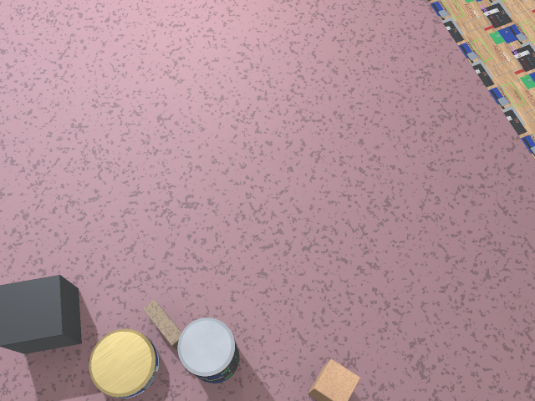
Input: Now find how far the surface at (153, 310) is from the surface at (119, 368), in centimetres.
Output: 8.4 centimetres.
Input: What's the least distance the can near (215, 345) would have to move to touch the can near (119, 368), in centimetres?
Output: 4.1 centimetres.
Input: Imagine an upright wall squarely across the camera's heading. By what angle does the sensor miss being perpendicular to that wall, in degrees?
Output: 22 degrees.
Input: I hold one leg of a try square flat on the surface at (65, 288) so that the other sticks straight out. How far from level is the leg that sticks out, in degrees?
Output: 0 degrees.
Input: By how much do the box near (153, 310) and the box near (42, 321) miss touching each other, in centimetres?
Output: 9.4 centimetres.
